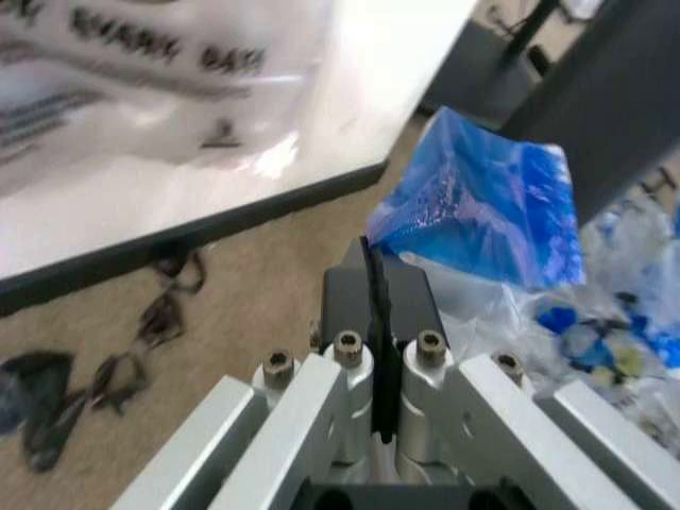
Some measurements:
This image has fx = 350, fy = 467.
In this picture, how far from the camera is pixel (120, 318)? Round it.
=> 45 cm
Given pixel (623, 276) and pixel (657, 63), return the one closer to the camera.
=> pixel (657, 63)
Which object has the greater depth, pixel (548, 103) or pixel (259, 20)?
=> pixel (548, 103)
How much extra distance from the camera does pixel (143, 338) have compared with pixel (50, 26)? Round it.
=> 23 cm
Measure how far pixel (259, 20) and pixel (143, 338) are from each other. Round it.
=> 35 cm
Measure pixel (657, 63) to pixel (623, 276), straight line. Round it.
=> 48 cm
